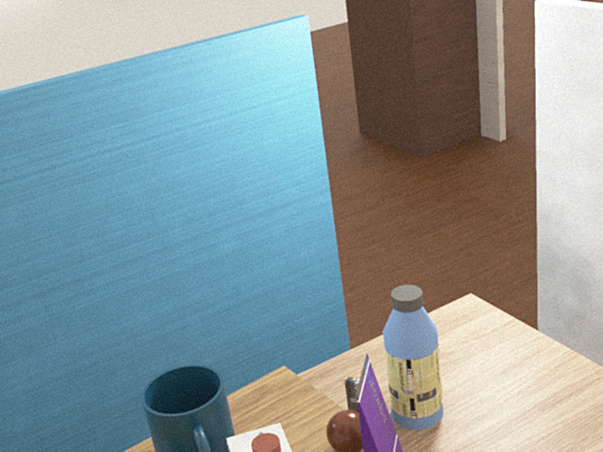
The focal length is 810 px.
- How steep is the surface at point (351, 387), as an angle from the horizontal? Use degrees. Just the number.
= 90
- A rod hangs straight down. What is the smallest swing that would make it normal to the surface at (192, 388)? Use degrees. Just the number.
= 90
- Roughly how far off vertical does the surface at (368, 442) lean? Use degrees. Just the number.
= 0
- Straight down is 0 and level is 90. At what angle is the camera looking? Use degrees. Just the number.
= 65
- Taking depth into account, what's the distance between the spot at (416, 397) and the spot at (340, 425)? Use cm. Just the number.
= 8.2
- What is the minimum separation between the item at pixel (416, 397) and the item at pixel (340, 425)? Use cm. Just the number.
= 3.7
